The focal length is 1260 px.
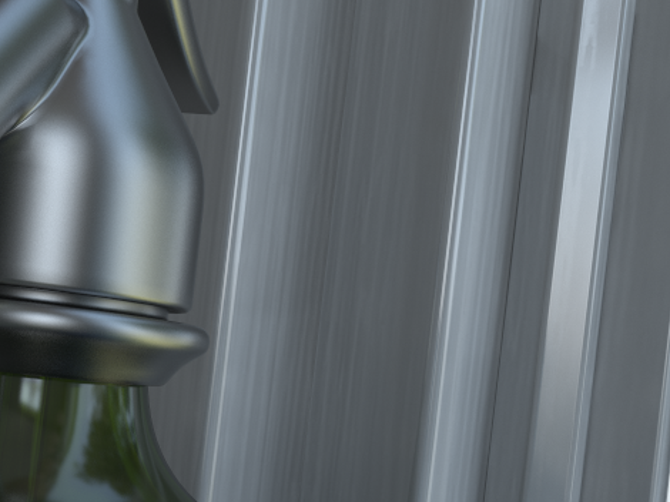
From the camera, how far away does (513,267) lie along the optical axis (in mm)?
288

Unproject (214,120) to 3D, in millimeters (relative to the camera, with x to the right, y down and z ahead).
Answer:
(-26, -28, 282)

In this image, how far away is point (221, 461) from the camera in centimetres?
27

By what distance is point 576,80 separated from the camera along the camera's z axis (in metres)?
0.29

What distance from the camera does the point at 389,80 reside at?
0.29 meters

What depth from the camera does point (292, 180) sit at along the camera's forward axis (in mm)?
287

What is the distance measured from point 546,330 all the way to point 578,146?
4 centimetres

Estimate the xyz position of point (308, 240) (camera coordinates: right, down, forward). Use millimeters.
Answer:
(-6, -2, 292)

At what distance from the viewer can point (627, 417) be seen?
28 centimetres

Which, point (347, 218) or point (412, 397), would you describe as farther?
point (347, 218)

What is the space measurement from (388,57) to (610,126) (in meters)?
0.05

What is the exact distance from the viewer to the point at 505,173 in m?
0.29

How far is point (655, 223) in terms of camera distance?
0.28m

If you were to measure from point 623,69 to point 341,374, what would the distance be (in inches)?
3.7

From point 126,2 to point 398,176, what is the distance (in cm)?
10

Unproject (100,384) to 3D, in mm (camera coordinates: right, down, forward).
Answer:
(-686, 390, 3682)

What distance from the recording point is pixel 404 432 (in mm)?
273

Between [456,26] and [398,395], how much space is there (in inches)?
3.2

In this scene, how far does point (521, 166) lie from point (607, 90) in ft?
0.08
